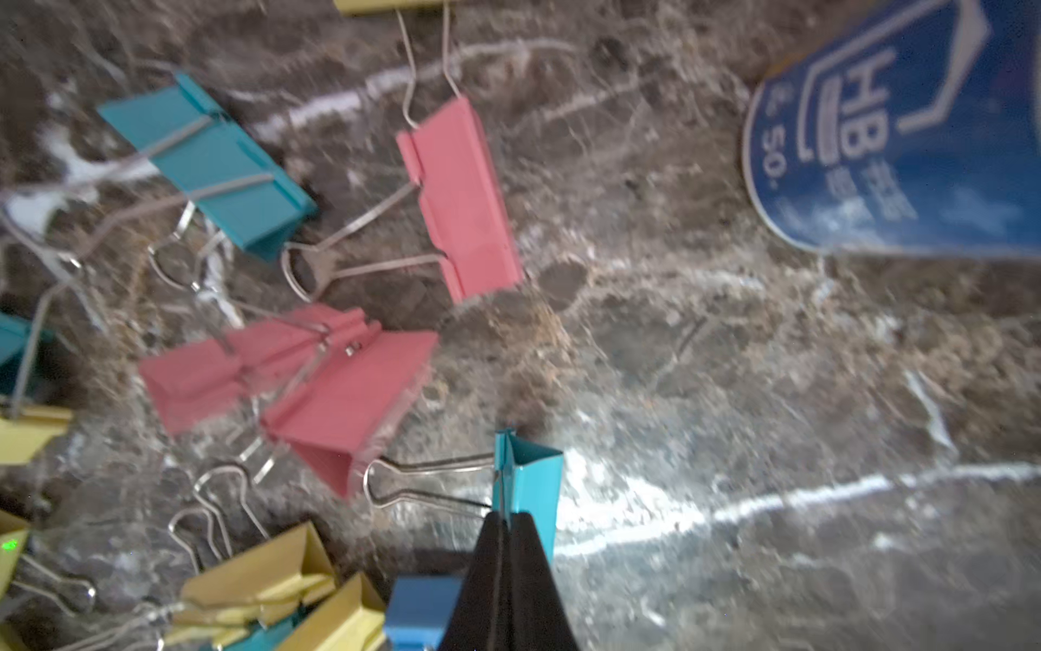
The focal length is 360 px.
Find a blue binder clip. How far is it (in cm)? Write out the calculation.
Position in the image: (258, 213)
Opposite edges: (180, 190), (240, 127)
Apparent size = √((240 − 180)² + (190 − 127)²) = 87 px
Physical size ≈ 2.5 cm
Depth = focal length × physical size / apparent size = 360 × 2.5 / 87 = 10.3 cm
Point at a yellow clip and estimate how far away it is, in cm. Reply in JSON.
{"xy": [345, 622], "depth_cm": 13.4}
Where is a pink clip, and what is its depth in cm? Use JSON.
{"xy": [446, 154], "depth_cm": 10.9}
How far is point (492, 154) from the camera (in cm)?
12.1
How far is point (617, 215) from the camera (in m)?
0.123
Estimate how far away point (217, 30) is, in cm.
11.6
